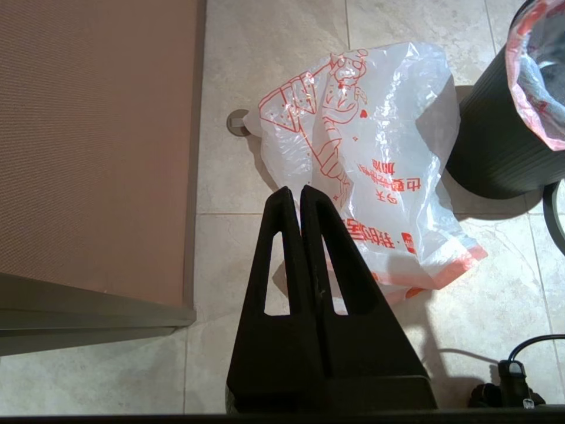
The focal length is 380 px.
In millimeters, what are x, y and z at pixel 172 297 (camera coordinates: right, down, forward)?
(-154, 118, 524)

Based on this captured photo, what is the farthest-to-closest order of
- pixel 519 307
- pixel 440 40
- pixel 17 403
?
pixel 440 40 > pixel 519 307 > pixel 17 403

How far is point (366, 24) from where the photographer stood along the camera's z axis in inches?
34.33

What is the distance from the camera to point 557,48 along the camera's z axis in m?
0.616

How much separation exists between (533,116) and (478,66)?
428mm

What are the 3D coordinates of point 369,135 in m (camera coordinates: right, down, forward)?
(0.141, -0.127, 0.643)

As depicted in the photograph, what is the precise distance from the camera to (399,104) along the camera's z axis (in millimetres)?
655

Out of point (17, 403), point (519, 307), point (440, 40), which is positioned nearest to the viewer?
point (17, 403)

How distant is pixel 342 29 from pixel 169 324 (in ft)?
2.357

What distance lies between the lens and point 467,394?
634 millimetres

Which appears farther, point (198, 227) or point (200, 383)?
point (198, 227)

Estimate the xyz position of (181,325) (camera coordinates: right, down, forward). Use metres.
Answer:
(-0.153, 0.171, 0.568)

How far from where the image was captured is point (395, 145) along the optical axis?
64.8 cm

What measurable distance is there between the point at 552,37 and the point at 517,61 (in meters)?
0.175

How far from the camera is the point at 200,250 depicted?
2.183 feet

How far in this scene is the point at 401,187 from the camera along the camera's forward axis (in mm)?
642

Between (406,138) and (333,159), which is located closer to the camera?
(333,159)

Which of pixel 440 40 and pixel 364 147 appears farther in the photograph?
pixel 440 40

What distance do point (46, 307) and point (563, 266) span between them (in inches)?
31.61

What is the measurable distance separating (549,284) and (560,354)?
11.5 cm

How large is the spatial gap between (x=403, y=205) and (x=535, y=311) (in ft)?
1.000

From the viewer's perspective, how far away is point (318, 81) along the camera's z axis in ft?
2.085

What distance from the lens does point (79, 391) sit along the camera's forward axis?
59.2 cm
